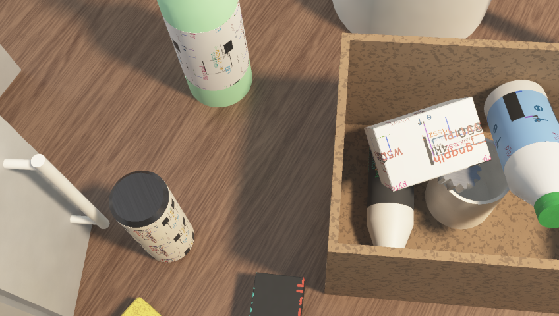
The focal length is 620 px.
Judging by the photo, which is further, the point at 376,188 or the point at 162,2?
the point at 376,188

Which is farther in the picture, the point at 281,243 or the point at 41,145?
the point at 41,145

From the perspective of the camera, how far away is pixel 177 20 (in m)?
0.574

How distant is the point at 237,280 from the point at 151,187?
157 mm

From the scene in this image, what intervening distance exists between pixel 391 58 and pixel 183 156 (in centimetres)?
26.3

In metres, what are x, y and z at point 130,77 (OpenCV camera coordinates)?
(-0.179, -0.097, 0.747)

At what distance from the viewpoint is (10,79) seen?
0.745 m

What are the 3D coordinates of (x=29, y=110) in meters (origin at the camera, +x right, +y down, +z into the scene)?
(-0.295, -0.056, 0.737)

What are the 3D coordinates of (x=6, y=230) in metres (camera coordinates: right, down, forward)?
(-0.215, 0.057, 0.493)

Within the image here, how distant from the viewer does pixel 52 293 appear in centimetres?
58.3

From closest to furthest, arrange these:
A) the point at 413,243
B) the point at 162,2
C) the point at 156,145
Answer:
the point at 162,2, the point at 413,243, the point at 156,145

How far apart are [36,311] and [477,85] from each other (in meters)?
0.470

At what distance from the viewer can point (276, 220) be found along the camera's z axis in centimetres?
66.8

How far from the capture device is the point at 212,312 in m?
0.633

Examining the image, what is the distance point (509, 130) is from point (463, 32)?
211 millimetres

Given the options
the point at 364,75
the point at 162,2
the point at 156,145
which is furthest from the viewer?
the point at 156,145

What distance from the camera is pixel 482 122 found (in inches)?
26.39

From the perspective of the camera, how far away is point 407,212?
0.617m

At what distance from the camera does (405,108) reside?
0.660m

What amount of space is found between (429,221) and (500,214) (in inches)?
2.95

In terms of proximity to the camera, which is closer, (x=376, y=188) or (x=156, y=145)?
(x=376, y=188)

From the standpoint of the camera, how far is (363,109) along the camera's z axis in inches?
26.36

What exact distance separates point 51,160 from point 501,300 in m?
0.500
